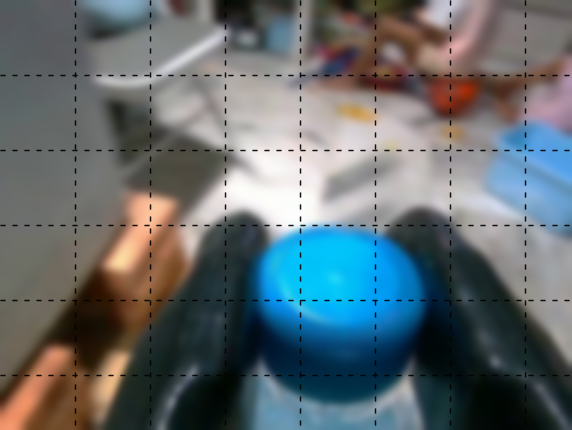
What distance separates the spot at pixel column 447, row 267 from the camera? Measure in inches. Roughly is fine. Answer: 3in
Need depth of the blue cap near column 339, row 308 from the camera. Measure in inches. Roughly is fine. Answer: 3in
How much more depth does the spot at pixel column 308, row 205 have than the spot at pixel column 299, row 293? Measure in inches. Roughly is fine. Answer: 47in
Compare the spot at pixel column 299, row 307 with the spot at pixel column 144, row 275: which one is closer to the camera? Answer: The spot at pixel column 299, row 307
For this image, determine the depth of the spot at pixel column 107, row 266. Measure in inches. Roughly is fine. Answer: 32in
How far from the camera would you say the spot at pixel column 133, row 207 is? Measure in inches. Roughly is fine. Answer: 36in
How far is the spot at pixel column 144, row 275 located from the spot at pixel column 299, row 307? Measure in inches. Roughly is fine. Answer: 34in
